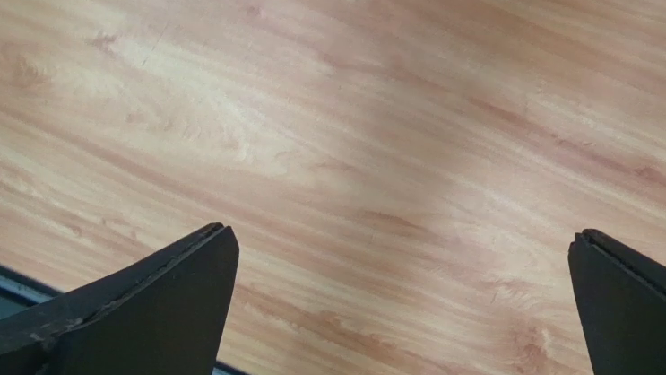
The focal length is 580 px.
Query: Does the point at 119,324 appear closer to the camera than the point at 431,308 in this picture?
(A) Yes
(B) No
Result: (A) Yes
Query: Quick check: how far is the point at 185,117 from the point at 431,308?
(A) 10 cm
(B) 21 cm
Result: (B) 21 cm
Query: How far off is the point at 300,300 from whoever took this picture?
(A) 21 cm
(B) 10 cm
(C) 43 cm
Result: (C) 43 cm
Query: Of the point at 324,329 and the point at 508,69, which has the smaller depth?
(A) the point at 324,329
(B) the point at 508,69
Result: (B) the point at 508,69
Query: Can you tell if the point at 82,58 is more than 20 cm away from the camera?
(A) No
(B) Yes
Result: (B) Yes
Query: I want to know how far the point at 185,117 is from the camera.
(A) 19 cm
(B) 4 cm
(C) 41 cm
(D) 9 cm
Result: (C) 41 cm
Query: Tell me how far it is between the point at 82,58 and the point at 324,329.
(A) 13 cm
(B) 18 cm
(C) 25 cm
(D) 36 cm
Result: (C) 25 cm
